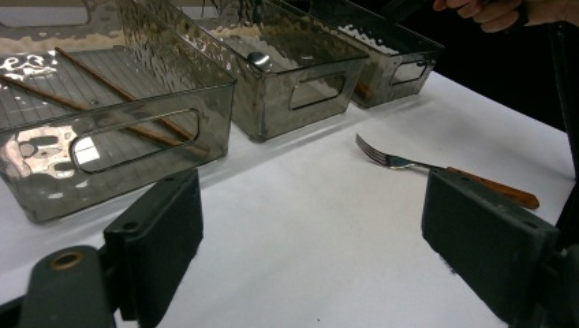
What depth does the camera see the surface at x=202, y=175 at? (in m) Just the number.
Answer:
0.252
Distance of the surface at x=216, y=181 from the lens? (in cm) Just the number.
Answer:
25.0
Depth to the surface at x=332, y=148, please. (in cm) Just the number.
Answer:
32.0
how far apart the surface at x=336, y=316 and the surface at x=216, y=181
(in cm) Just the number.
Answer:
13.8
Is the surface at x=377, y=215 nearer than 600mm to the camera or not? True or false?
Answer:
True
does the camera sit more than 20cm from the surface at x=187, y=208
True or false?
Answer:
False
